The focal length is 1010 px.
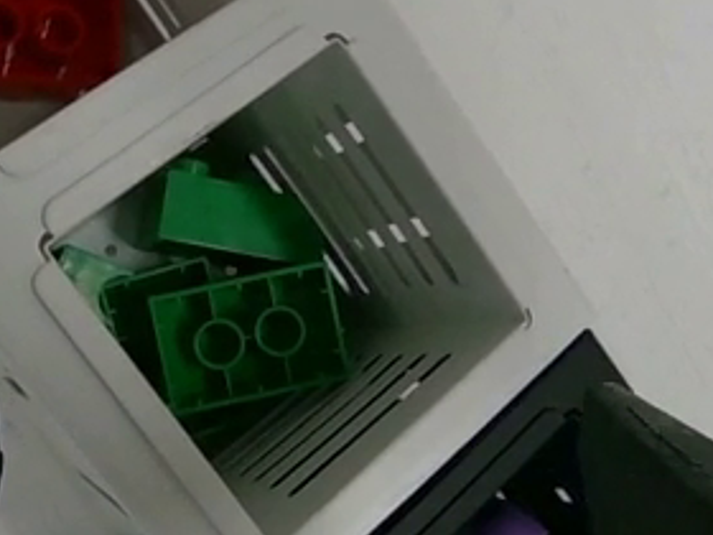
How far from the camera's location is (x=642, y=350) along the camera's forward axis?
1.297 feet

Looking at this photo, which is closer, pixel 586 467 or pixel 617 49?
pixel 586 467

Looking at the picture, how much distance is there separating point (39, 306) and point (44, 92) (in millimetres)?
113

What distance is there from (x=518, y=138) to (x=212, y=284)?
16.4 cm

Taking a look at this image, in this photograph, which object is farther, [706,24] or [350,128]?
[706,24]

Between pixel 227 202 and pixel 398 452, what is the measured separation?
0.313 ft

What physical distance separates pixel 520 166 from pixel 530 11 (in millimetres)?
61

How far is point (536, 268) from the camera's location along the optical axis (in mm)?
223

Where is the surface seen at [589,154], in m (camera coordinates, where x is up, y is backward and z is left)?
(0.044, -0.393, -0.090)

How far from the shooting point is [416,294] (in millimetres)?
258

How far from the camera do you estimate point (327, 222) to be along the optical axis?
0.27m

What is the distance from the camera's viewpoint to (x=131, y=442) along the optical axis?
0.611 ft

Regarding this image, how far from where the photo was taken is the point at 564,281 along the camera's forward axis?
22.7cm

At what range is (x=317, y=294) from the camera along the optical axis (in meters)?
0.26

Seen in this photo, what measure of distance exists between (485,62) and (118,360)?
0.763ft

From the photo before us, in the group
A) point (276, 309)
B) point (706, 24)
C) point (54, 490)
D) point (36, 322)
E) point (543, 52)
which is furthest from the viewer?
point (706, 24)

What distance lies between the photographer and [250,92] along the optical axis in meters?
0.20

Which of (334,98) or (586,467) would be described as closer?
(586,467)

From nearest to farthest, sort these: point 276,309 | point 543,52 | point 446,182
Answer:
point 446,182, point 276,309, point 543,52

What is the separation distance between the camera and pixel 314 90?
231 mm

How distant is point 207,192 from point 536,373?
0.336 feet

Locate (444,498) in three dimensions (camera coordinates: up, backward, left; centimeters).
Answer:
(-4.8, -21.1, -1.8)

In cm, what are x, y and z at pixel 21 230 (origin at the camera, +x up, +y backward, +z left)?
(0.7, -18.1, 6.1)
